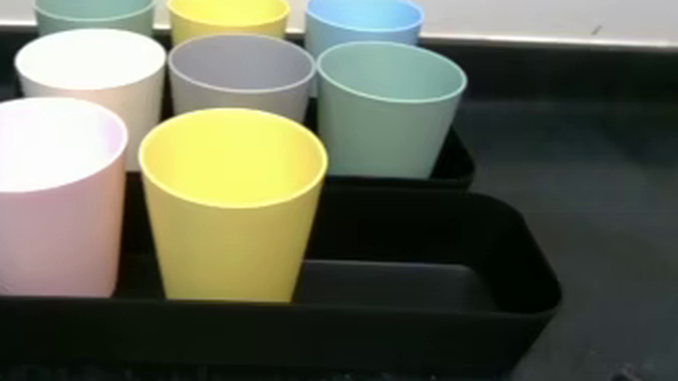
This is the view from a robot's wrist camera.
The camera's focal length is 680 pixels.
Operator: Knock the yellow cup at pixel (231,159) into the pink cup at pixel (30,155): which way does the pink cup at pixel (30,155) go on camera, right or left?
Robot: left
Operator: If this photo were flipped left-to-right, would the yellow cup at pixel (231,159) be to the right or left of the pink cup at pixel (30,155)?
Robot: left
